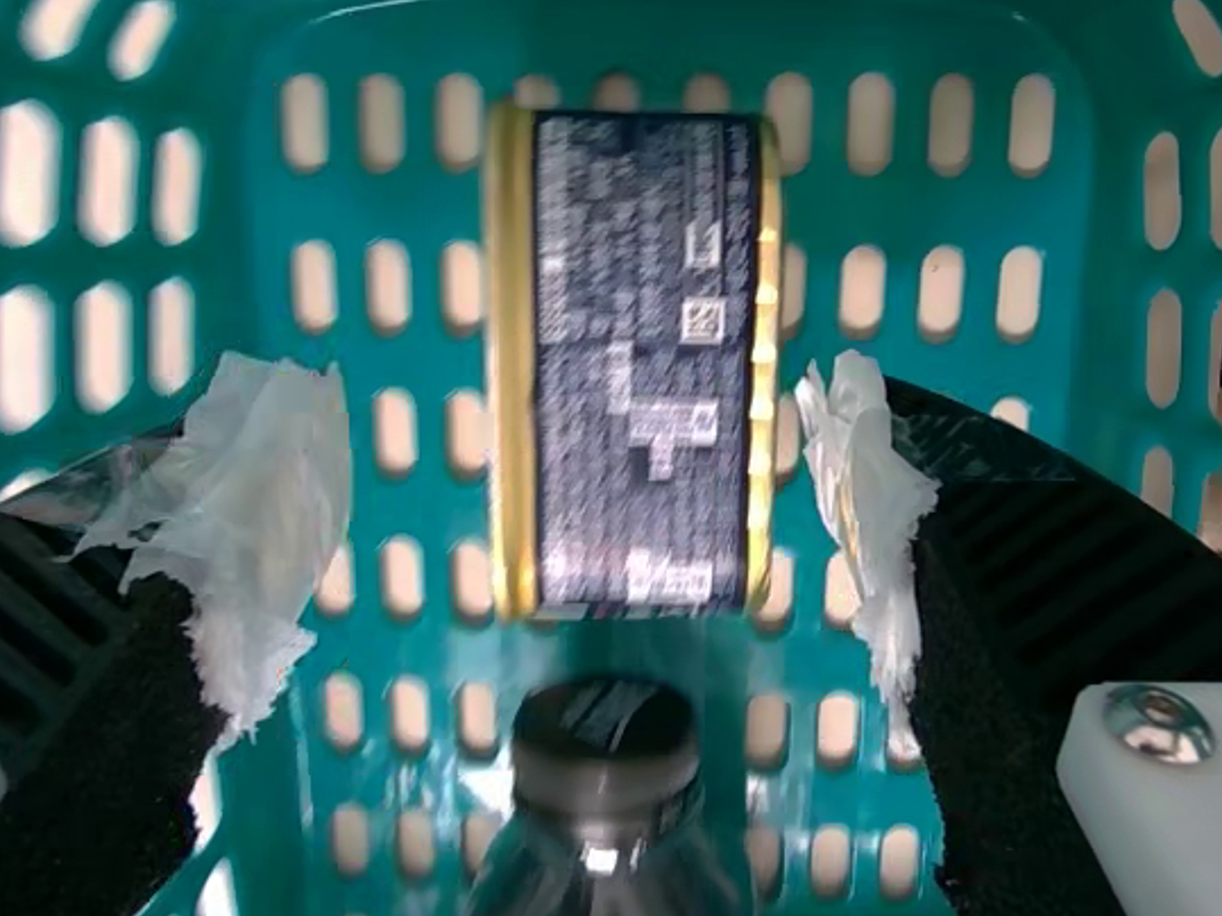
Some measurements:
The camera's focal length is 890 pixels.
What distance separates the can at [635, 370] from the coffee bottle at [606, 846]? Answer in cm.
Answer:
approximately 9.5cm
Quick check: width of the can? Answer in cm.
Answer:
approximately 5.1cm
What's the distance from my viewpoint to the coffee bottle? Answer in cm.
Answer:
approximately 17.3cm
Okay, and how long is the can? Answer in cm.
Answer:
approximately 8.8cm
